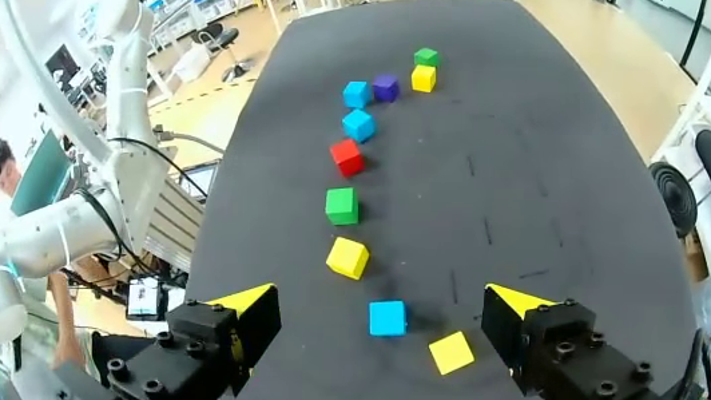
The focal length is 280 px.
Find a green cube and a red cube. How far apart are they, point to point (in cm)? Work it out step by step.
Green cube: pixel (342, 200), depth: about 30.3 cm
Red cube: pixel (348, 158), depth: about 33.4 cm
Difference across the image: about 4.8 cm
Depth difference = 33.4 - 30.3 = 3.1 cm
Straight-line distance = sqrt(difference across the image^2 + depth difference^2) = sqrt(4.8^2 + 3.1^2) = 5.7 cm
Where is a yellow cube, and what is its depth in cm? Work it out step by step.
Position in the image: (348, 258)
Edges: (341, 273), (354, 242)
Size in pixels = sqrt((354 - 341)^2 + (273 - 242)^2) = 34 px
Real size: about 3.3 cm
Depth = focal length * real size / size in pixels = 280 * 3.3 / 34 = 27.2 cm
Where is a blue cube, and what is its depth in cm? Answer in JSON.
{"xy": [386, 313], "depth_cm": 23.2}
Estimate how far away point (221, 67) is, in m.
2.20
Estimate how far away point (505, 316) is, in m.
0.09
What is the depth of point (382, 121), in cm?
40.5
